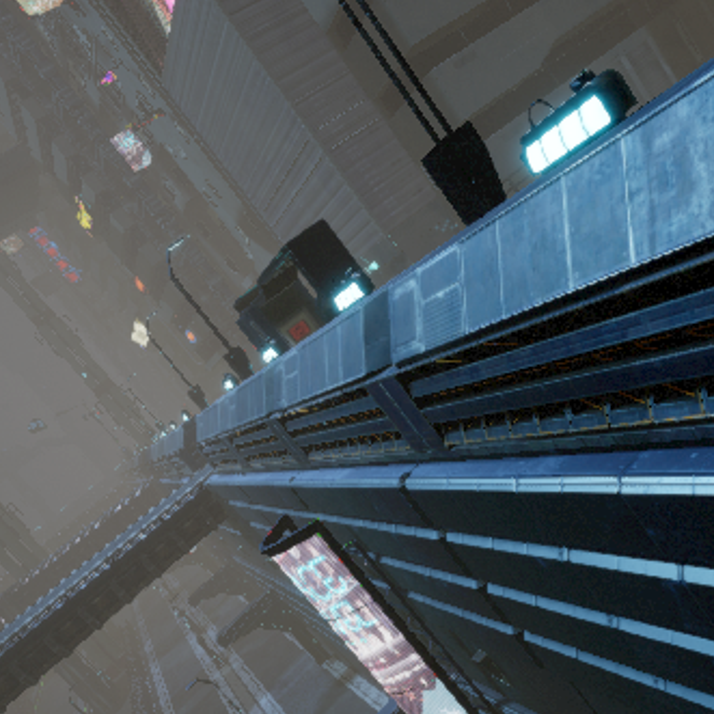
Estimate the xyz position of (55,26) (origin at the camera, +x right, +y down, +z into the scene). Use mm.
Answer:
(-17733, -19378, 44834)

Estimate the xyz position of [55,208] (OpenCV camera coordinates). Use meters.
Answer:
(-30.48, -14.76, 75.17)

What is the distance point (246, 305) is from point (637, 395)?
1630cm

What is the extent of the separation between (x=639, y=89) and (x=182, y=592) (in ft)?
211

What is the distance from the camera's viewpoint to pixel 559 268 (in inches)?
206

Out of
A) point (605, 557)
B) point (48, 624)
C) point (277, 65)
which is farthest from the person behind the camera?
point (277, 65)

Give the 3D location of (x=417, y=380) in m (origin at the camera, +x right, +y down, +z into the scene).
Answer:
(0.73, 0.31, 8.04)

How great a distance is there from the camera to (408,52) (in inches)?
1002

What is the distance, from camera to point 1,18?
4590cm

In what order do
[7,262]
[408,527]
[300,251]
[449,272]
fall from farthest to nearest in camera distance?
[7,262], [300,251], [408,527], [449,272]

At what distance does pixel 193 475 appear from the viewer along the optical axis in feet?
99.5

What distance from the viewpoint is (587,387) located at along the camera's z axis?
549cm

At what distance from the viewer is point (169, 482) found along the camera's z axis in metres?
40.2

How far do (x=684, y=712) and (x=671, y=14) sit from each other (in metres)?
31.9

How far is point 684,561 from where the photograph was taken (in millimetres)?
5325

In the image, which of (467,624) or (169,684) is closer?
(467,624)

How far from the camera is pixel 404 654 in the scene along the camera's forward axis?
16029mm

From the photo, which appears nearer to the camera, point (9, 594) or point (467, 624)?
point (467, 624)

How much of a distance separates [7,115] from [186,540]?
142 feet

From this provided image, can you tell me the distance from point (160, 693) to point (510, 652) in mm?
45776

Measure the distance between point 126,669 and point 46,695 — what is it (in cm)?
2584

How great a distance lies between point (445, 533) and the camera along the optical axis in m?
9.39

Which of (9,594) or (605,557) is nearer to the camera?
(605,557)
